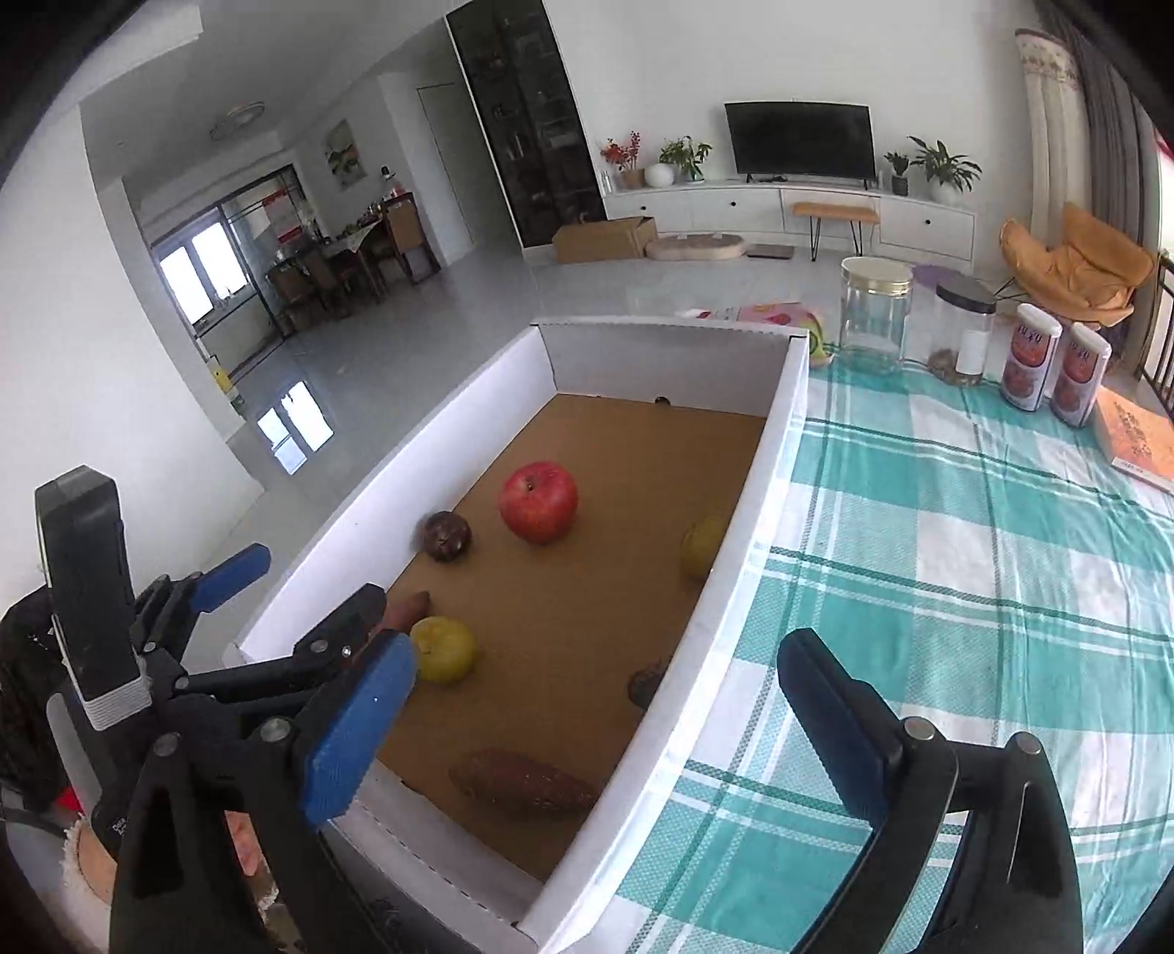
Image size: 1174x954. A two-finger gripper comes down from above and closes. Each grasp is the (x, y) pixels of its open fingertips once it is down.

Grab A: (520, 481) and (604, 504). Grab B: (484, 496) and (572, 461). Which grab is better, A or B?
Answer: A

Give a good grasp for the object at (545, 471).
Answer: [[495, 531], [588, 489]]

